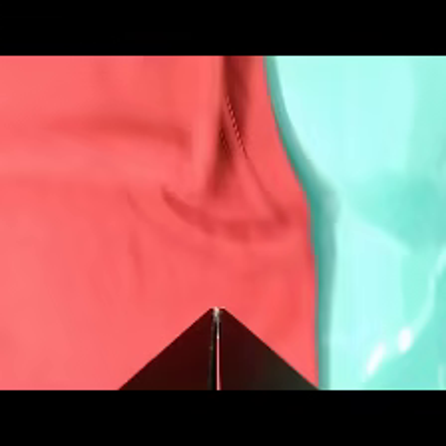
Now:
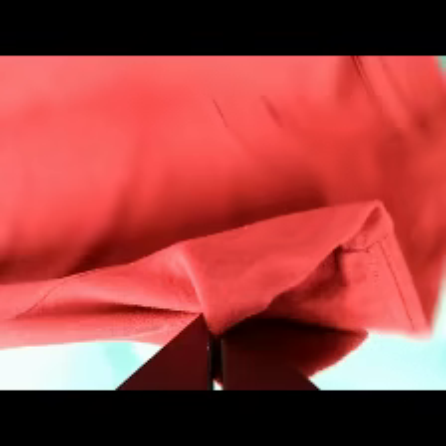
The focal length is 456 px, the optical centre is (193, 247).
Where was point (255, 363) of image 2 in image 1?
on the gripper
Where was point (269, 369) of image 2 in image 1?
on the gripper
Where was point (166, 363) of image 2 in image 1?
on the gripper
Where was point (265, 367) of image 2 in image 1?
on the gripper
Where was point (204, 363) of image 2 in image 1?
on the gripper
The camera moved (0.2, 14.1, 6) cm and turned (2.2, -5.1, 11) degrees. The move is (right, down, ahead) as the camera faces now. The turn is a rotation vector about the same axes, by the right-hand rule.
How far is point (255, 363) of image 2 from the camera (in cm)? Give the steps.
In image 1: it moves with the camera, so can't triangulate
Depth ≈ 11.8 cm
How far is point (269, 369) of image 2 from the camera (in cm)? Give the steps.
In image 1: it moves with the camera, so can't triangulate
Depth ≈ 11.5 cm
